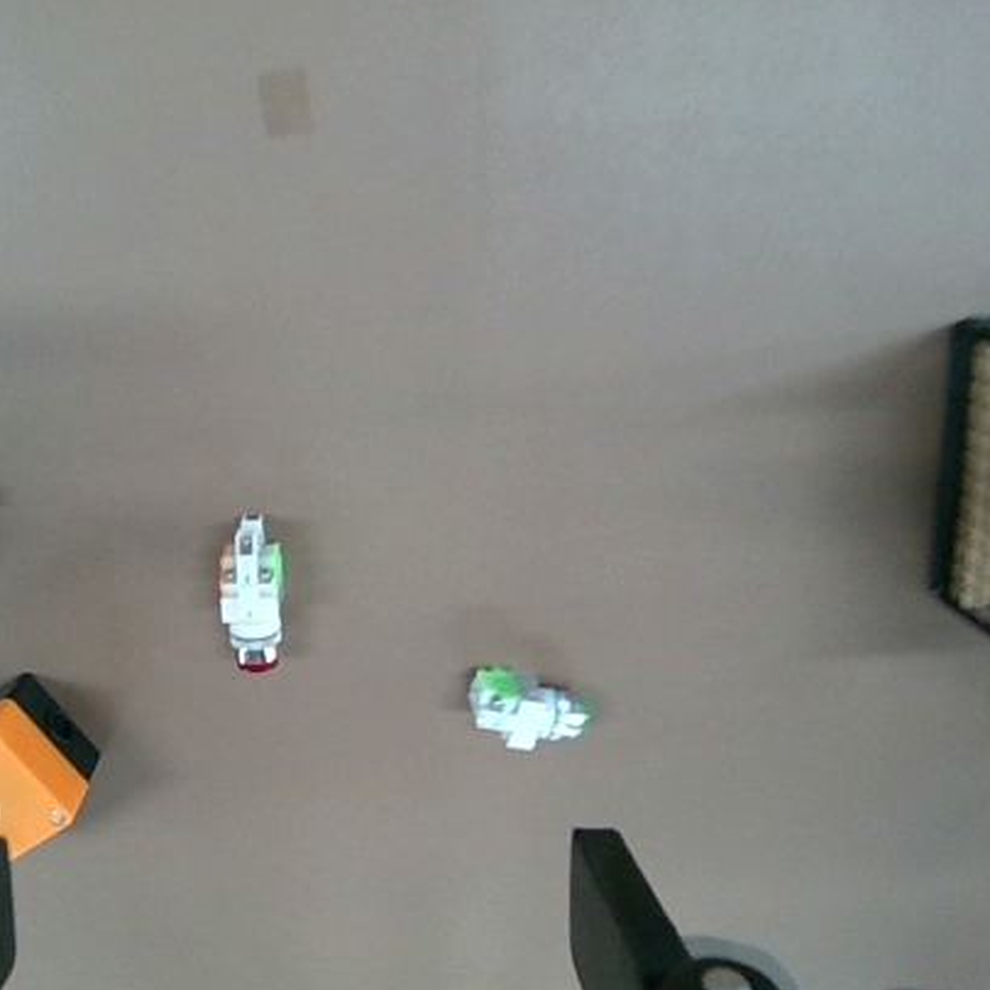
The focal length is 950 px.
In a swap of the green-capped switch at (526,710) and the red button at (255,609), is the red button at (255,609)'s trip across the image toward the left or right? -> Right.
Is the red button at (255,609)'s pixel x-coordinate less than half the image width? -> Yes.
